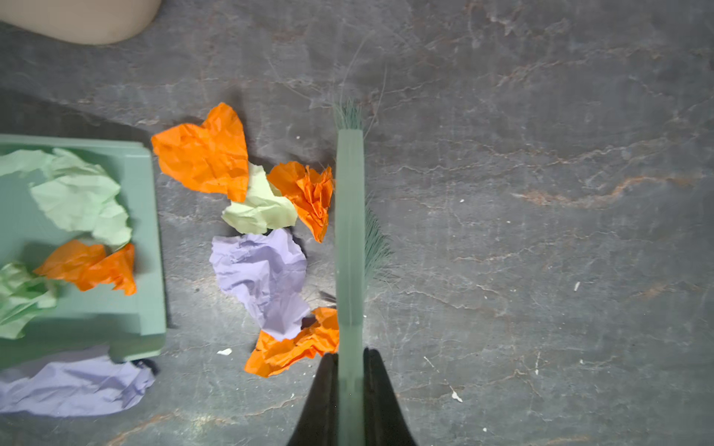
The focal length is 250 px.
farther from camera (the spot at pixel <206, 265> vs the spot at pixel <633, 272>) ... The spot at pixel <633, 272>
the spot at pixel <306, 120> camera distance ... 17.9 cm
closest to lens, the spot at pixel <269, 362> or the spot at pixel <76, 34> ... The spot at pixel <76, 34>
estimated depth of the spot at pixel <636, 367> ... 26.2 cm
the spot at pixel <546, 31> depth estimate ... 18.3 cm
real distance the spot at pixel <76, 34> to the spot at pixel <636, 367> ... 52.2 cm
